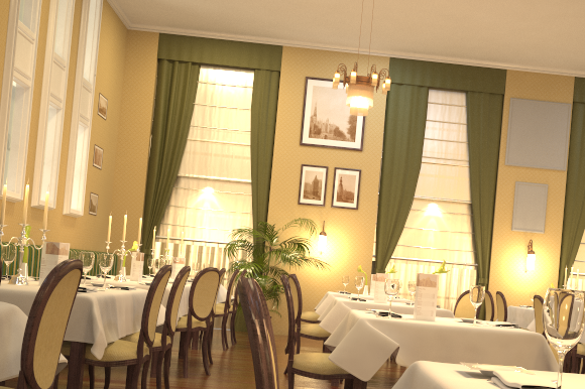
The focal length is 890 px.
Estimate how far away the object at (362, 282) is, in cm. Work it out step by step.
Edge pixels: (362, 267), (359, 296)
Actual size ≈ 36.2 cm
Size in pixels = √((362 - 359)² + (296 - 267)²) = 29 px
Depth = focal length · actual size / size in pixels = 890 · 36.2 / 29 = 1111.0 cm
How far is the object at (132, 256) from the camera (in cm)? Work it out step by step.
Edge pixels: (133, 241), (131, 280)
Actual size ≈ 36.1 cm
Size in pixels = √((133 - 131)² + (280 - 241)²) = 39 px
Depth = focal length · actual size / size in pixels = 890 · 36.1 / 39 = 823.8 cm
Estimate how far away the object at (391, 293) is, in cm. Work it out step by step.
Edge pixels: (399, 280), (390, 316)
Actual size ≈ 21.5 cm
Size in pixels = √((399 - 390)² + (316 - 280)²) = 37 px
Depth = focal length · actual size / size in pixels = 890 · 21.5 / 37 = 517.2 cm
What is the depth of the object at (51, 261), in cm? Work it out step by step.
Edge pixels: (46, 242), (43, 280)
Actual size ≈ 23.9 cm
Size in pixels = √((46 - 43)² + (280 - 242)²) = 38 px
Depth = focal length · actual size / size in pixels = 890 · 23.9 / 38 = 559.8 cm
